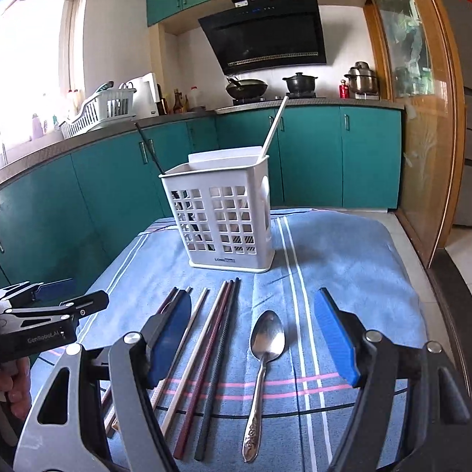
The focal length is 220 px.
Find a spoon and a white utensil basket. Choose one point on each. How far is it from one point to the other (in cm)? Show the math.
Spoon: at (267, 340), depth ≈ 21.5 cm
White utensil basket: at (218, 195), depth ≈ 27.8 cm
Difference across the image ≈ 16.9 cm
Depth difference = 27.8 - 21.5 = 6.3 cm
Straight-line distance = √(difference across the image² + depth difference²) = √(16.9² + 6.3²) = 18.0 cm
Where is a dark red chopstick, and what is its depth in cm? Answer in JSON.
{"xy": [208, 353], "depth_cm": 21.4}
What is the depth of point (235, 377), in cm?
19.1
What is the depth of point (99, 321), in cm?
26.0
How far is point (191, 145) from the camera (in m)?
1.168
